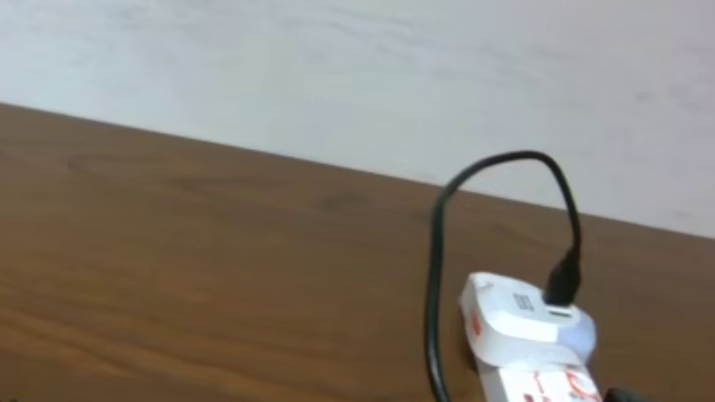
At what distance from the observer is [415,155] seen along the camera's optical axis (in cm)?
63.1

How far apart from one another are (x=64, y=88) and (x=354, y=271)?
1.253 feet

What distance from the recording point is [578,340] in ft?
1.146

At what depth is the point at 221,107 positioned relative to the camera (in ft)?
1.986

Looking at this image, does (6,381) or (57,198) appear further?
(57,198)

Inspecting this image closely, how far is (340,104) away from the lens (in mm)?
605

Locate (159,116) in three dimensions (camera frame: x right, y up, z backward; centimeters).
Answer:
(-21.4, 9.1, -60.8)

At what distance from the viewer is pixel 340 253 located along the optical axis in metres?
0.478

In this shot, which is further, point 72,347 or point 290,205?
point 290,205

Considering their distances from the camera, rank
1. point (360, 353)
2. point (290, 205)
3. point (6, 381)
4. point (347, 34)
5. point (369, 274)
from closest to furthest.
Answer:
point (6, 381), point (360, 353), point (369, 274), point (290, 205), point (347, 34)

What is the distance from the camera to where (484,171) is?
25.23 inches

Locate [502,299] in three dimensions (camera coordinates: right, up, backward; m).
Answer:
(0.086, -0.060, -0.357)

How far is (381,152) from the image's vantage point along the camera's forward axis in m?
0.628

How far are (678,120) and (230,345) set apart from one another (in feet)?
1.655

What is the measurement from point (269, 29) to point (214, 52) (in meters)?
0.061

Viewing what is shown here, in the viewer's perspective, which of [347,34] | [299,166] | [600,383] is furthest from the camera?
[299,166]

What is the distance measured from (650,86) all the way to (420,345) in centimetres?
37.8

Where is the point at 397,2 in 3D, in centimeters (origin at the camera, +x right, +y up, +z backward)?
(3.6, 18.6, -56.3)

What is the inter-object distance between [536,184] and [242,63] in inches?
13.20

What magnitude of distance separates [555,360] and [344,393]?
0.126 m

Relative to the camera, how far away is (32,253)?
39.0 cm

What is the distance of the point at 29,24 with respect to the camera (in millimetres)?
564

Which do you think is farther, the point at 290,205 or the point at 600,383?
the point at 290,205
